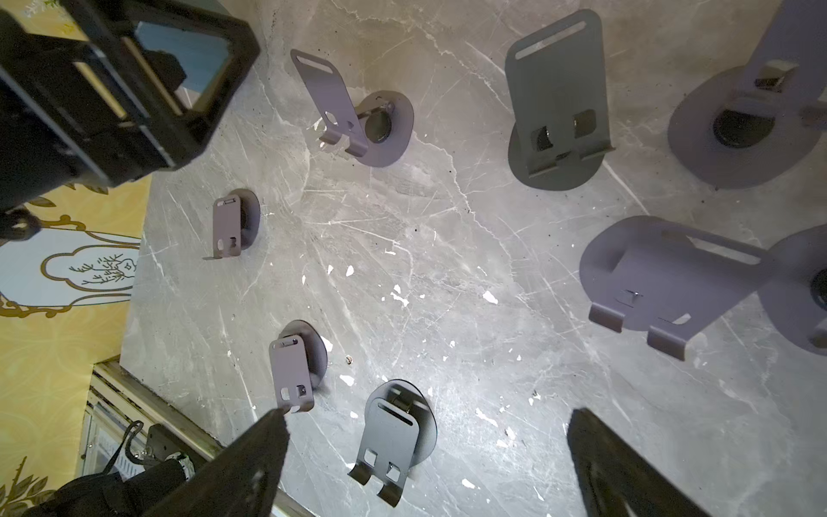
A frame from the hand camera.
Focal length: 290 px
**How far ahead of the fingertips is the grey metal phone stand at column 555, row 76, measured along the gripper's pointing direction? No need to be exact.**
Approximately 0.16 metres.

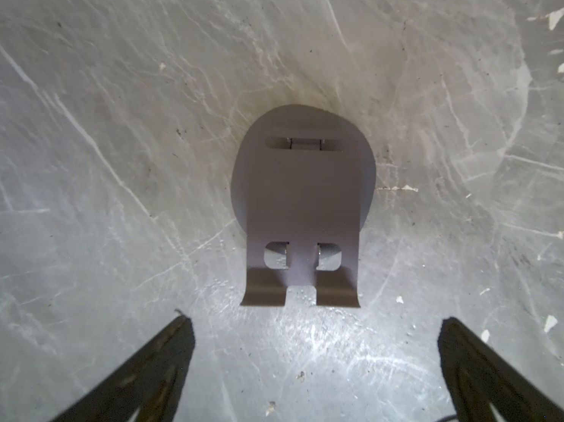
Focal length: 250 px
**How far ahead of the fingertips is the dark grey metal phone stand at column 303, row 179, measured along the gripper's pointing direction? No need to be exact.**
Approximately 0.05 metres.

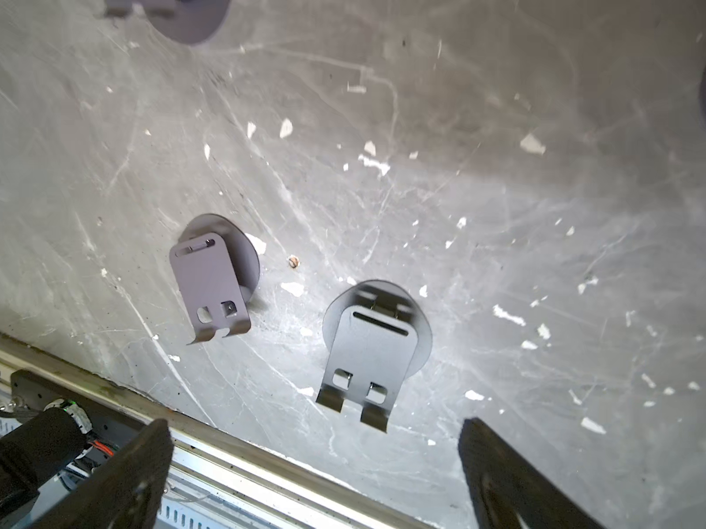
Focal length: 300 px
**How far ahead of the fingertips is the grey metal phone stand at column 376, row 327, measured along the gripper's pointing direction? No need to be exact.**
Approximately 0.12 metres.

